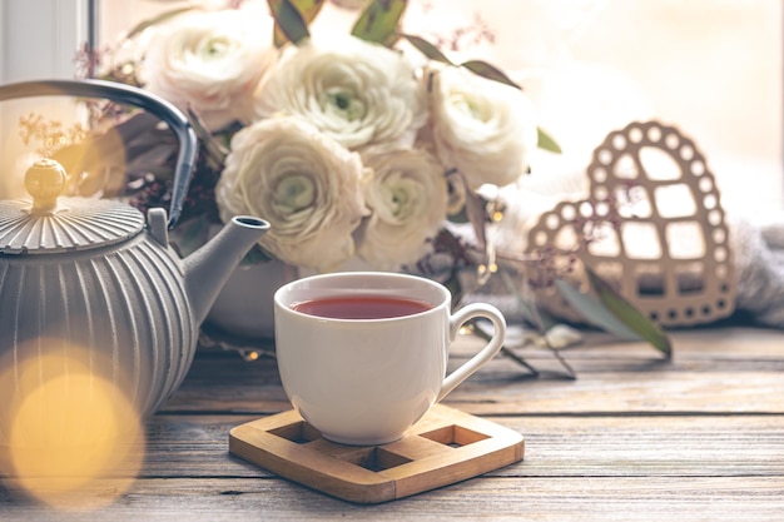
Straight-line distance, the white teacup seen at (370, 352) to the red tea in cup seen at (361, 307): 5.6 centimeters.
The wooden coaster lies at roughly 78.3 centimeters from the camera.
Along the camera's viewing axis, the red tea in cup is 79.3 centimeters out.
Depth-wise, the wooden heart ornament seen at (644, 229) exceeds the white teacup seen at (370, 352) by 32.2 centimeters.
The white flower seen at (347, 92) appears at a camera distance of 90.1 centimeters.
